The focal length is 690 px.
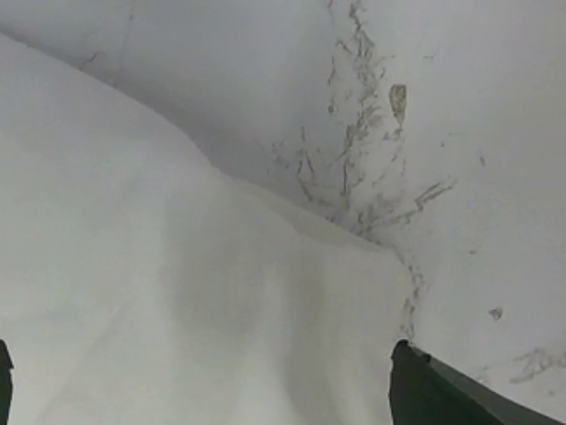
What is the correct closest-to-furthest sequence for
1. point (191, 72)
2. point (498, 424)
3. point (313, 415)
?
point (498, 424) < point (313, 415) < point (191, 72)

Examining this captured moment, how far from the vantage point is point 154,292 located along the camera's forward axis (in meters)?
0.228

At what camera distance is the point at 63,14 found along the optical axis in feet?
0.896

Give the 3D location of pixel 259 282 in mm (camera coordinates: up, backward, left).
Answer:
(-24, -228, 8)

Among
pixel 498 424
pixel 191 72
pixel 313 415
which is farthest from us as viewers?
pixel 191 72

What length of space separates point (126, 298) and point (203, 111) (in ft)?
0.289

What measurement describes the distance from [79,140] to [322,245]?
92mm

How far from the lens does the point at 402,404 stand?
0.464ft

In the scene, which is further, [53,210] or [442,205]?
[442,205]

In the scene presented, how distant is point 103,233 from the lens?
227mm

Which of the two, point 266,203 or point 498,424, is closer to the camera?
point 498,424

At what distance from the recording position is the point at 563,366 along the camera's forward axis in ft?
0.961

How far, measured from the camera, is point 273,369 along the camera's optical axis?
22.6 cm

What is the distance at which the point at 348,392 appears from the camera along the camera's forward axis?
235mm

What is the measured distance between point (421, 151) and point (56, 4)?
6.23 inches

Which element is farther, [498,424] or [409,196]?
[409,196]

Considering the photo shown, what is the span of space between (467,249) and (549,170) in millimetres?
45

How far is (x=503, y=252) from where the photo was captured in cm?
28.9

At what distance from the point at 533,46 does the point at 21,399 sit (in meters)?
0.239

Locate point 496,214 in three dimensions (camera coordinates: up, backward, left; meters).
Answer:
(-0.001, -0.288, -0.086)

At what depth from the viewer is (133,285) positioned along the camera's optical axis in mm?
228

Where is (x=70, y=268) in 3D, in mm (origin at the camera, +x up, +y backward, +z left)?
(-19, -229, 73)

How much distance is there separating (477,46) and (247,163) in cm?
10.2
